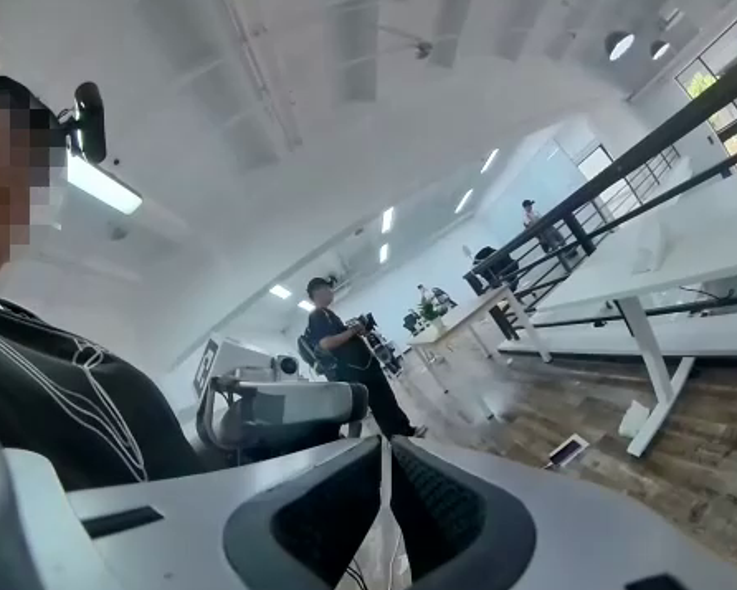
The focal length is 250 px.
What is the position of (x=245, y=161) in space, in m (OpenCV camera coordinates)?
(-1.377, -1.499, 2.514)

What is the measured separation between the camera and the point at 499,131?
3229mm

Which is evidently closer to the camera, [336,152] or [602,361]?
[602,361]

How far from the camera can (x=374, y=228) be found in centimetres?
542.7

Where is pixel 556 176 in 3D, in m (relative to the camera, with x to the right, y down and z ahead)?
(4.048, -2.722, 4.410)

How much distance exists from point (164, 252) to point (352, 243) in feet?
11.883

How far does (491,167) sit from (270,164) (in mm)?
4913

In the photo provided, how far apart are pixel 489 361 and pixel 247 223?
3.308m

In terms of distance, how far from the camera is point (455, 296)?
17.538ft

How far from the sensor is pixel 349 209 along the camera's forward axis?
3.013 metres

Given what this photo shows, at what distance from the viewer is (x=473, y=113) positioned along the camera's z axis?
3112mm

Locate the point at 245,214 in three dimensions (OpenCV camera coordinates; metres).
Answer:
(-1.420, -0.944, 2.715)

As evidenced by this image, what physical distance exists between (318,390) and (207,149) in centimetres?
293.0

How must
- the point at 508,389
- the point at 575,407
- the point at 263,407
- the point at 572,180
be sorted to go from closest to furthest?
the point at 263,407
the point at 575,407
the point at 508,389
the point at 572,180

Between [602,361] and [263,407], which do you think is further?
[602,361]

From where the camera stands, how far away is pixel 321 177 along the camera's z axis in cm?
290.3

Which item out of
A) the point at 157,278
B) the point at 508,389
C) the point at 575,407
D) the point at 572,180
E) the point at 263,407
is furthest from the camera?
the point at 572,180

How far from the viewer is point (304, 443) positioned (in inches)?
6.83

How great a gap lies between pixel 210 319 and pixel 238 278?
604mm

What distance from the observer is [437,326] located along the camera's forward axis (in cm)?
220.7

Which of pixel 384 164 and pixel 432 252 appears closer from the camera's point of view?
pixel 384 164

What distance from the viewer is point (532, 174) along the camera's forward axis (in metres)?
4.837

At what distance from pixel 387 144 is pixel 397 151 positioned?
154 millimetres
